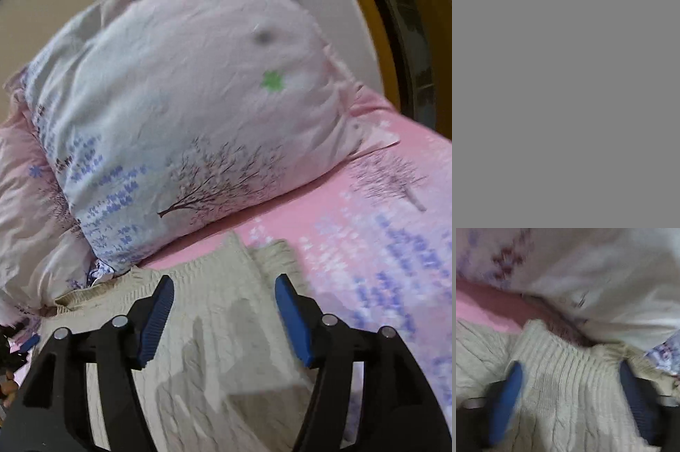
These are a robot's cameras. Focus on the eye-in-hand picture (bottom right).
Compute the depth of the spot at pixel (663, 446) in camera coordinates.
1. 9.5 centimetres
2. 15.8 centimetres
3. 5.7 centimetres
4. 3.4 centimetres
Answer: 3
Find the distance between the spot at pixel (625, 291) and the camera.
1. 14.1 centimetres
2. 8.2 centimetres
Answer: 1
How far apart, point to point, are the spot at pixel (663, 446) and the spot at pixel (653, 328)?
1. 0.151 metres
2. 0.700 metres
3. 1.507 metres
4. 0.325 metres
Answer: 1
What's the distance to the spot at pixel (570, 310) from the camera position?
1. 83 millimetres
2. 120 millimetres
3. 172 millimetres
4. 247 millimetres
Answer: 3
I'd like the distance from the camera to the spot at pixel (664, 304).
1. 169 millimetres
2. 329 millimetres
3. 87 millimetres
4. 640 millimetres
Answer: 1
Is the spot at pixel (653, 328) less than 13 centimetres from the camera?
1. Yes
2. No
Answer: 2
